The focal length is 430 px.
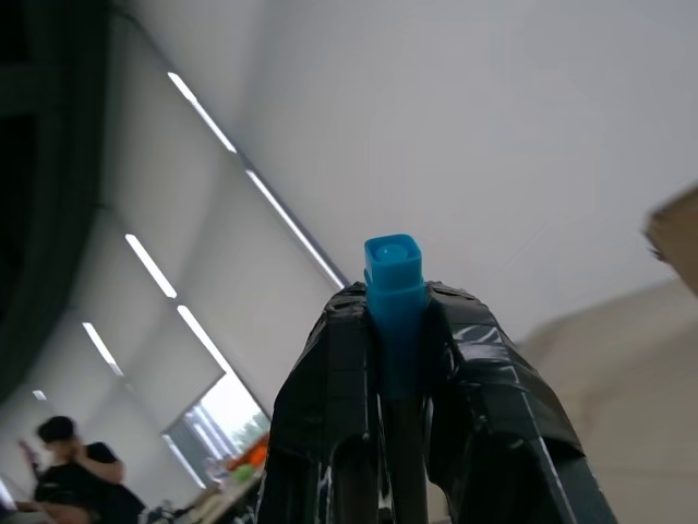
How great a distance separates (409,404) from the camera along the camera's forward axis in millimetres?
87

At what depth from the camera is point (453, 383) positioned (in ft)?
0.209

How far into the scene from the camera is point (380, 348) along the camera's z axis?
0.084 metres

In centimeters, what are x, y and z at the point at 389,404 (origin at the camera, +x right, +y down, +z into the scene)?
(0.9, 2.9, 8.7)

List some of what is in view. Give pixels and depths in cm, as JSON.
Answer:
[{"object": "blue cap", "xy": [393, 274], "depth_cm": 7.8}]

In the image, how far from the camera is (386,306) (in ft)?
0.263

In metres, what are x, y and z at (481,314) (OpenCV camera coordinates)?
(0.025, 0.010, 0.077)

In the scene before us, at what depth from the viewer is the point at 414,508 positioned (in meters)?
0.093

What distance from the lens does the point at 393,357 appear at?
0.084 metres

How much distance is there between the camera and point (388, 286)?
79mm

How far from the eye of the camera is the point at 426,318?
0.082m
